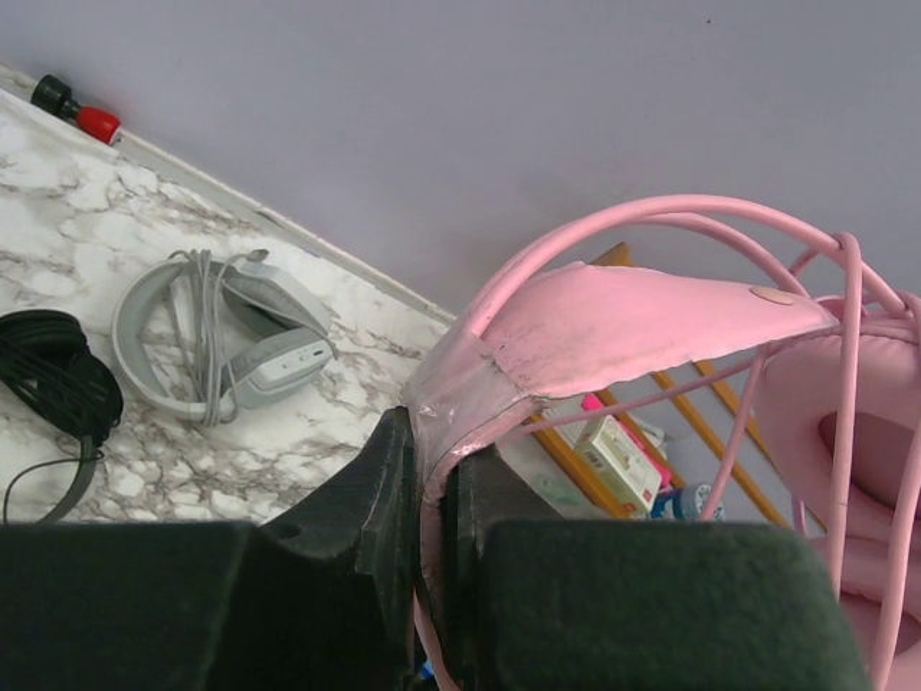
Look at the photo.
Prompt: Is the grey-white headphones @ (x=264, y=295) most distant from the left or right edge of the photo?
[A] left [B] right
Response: B

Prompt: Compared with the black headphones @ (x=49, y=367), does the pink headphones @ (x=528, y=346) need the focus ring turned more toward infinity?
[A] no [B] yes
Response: A

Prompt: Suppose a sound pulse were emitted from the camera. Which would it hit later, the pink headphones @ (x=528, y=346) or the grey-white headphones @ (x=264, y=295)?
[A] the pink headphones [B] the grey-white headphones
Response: B

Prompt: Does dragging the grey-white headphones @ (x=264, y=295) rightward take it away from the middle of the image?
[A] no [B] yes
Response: A

